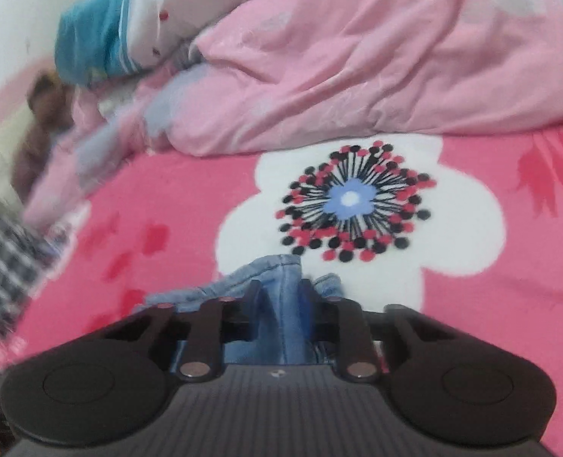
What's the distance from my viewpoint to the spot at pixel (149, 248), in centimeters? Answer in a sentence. The distance between the lens and the spot at pixel (149, 248) is 31.0 centimeters.
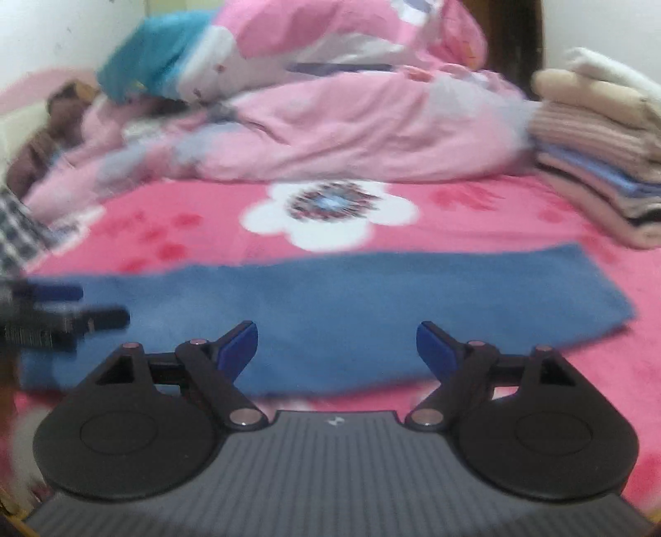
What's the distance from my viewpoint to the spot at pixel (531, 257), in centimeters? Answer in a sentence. The distance between the lens and the spot at pixel (531, 257) is 28.5 centimeters.
